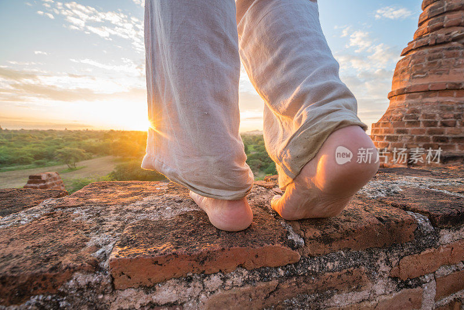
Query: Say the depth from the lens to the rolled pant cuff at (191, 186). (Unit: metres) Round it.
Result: 0.45 meters
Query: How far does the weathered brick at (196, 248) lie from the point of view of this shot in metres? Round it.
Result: 0.39 meters
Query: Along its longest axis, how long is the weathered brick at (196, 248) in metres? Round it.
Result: 0.30 meters
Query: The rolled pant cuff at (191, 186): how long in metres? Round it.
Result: 0.20 meters
